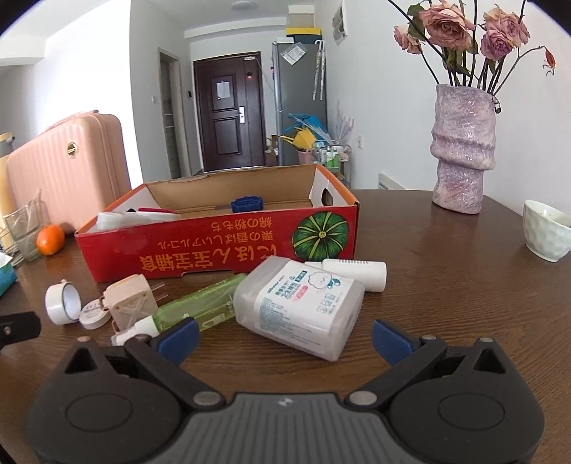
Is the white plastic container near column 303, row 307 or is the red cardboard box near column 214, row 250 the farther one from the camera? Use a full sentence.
Of the white plastic container near column 303, row 307 and the red cardboard box near column 214, row 250, the camera is farther from the red cardboard box.

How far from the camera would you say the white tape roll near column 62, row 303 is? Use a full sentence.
The white tape roll near column 62, row 303 lies at roughly 19 centimetres from the camera.

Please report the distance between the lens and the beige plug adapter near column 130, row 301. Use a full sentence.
The range from the camera to the beige plug adapter near column 130, row 301 is 20 centimetres.

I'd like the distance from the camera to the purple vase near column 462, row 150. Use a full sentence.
The distance between the lens and the purple vase near column 462, row 150 is 36 centimetres.

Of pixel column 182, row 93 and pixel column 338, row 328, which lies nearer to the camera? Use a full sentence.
Looking at pixel column 182, row 93 and pixel column 338, row 328, the camera sits closer to pixel column 338, row 328.

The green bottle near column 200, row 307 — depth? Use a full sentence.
The distance between the lens and the green bottle near column 200, row 307 is 20 centimetres.

